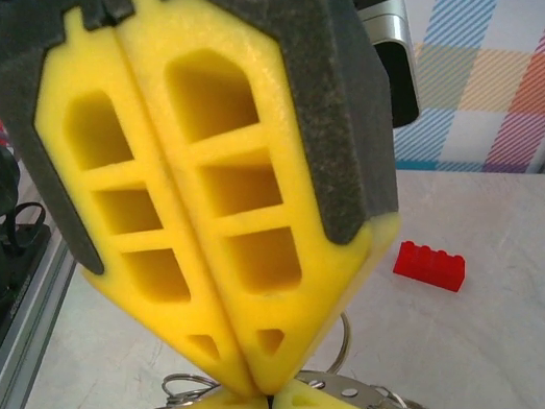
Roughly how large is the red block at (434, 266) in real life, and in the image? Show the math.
Real size ≈ 6.3 cm
Endpoints: (398, 255), (464, 276)
Size in pixels = √((464 - 398)² + (276 - 255)²) = 69 px
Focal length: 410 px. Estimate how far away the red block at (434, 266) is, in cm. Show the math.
Depth = focal length · real size / size in pixels = 410 · 6.3 / 69 = 37.4 cm
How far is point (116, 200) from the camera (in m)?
0.06
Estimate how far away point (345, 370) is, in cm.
31.1
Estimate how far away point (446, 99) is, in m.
0.61
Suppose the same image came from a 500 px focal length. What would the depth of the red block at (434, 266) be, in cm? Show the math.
Depth = focal length · real size / size in pixels = 500 · 6.3 / 69 = 45.7 cm
